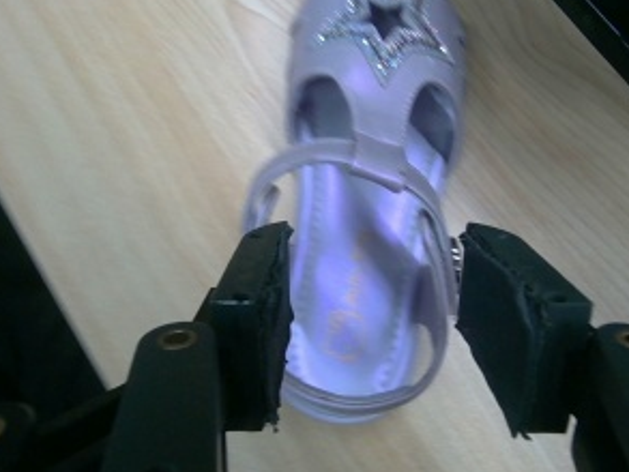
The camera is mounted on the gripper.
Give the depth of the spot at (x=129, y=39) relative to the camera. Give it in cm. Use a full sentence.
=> The distance between the lens and the spot at (x=129, y=39) is 21.0 cm.
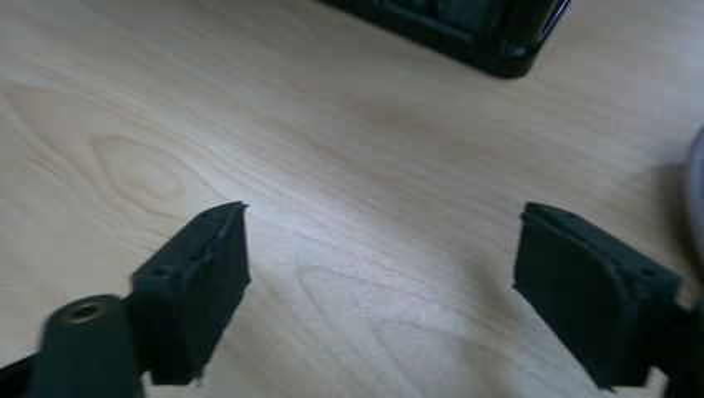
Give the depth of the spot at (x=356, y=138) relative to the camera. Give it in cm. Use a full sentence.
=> The distance between the lens and the spot at (x=356, y=138) is 13.8 cm.
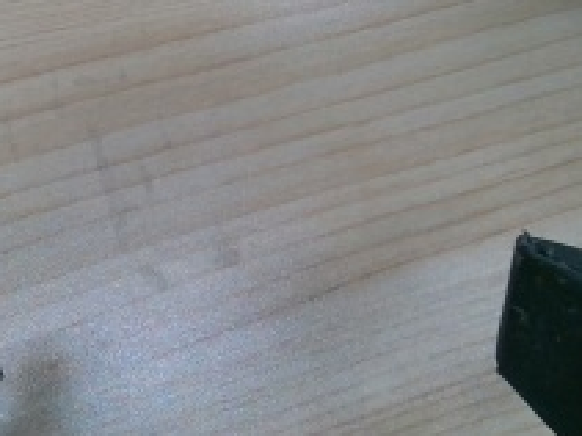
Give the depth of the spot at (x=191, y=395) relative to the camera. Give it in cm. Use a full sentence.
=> The distance between the lens and the spot at (x=191, y=395) is 11.3 cm.
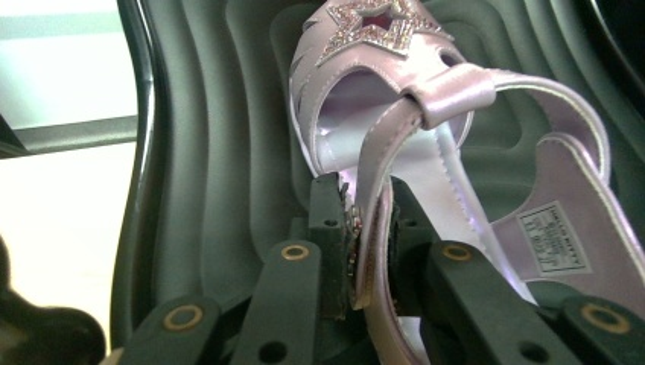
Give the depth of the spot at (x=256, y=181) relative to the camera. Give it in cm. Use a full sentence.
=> The distance between the lens and the spot at (x=256, y=181) is 14.2 cm.
